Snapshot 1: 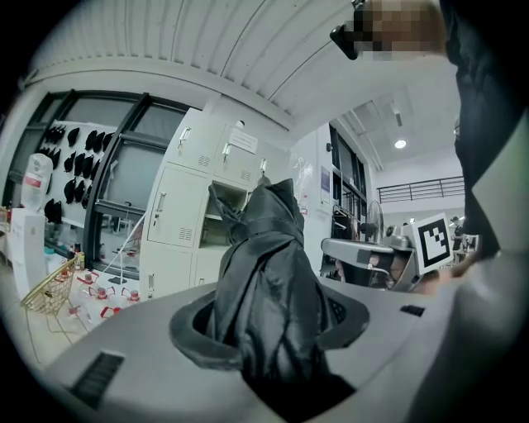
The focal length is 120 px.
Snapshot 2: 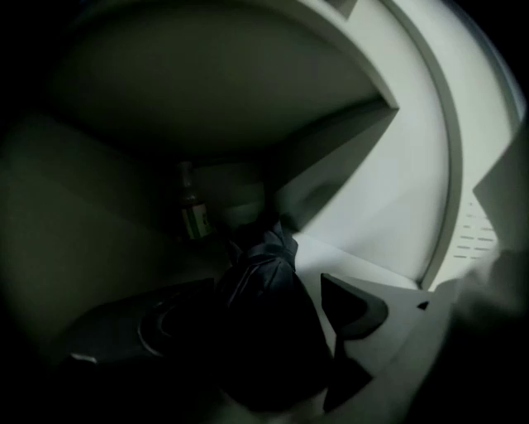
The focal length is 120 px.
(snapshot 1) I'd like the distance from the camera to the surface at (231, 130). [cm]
81
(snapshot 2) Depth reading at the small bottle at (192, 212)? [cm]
26
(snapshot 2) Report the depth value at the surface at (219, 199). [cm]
32
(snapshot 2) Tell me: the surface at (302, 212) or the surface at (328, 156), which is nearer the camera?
surface at (328, 156)
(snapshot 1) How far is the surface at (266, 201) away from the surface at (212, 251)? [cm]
70
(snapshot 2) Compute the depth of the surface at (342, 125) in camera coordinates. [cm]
14
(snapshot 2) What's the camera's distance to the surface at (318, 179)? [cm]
21
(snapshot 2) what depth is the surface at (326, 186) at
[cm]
20
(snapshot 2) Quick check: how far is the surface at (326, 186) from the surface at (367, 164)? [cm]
8
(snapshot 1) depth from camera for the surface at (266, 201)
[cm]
11
